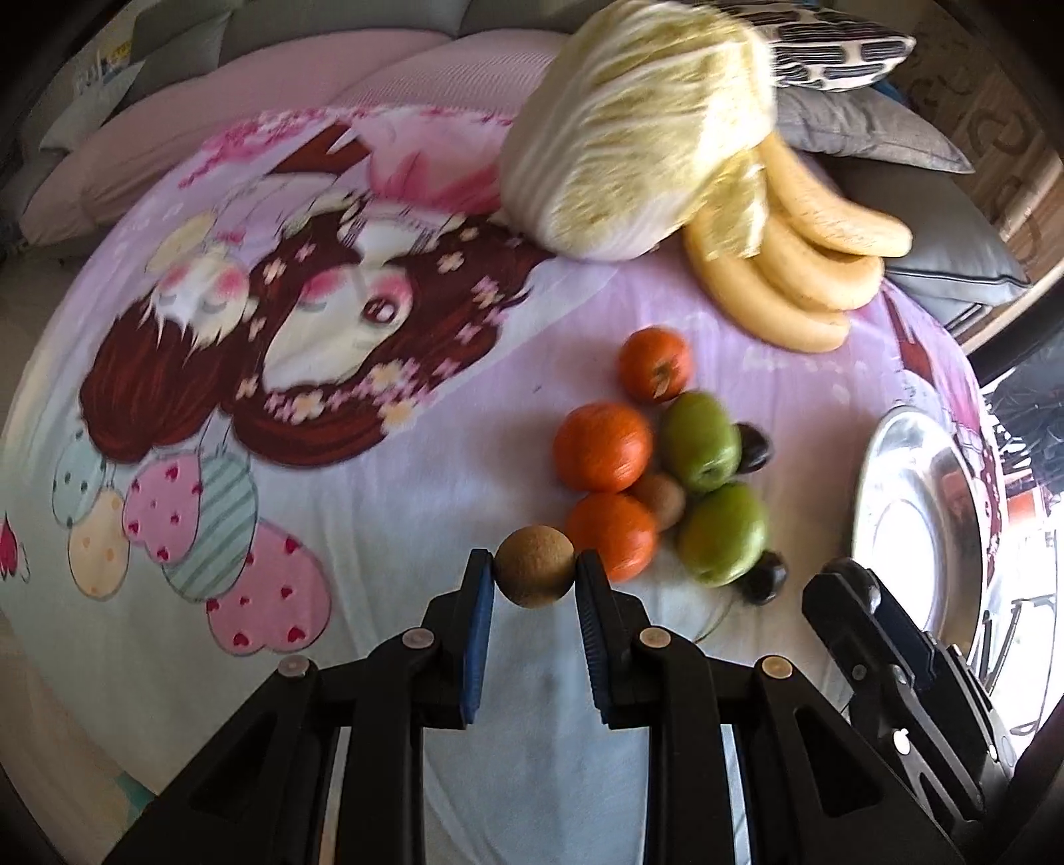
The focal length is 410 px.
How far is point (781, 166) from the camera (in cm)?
15.0
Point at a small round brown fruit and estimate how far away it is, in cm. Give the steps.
Location: (534, 565)
Endpoints: (530, 526), (539, 607)
Apparent span = √((539 − 530)² + (607 − 526)²) = 81 px
Actual span ≈ 2.5 cm
Depth = focal length × actual span / apparent span = 410 × 2.5 / 81 = 12.7 cm
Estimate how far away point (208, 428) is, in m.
0.165
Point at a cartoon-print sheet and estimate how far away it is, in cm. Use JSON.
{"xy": [332, 506], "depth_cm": 16.4}
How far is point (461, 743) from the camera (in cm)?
13.8
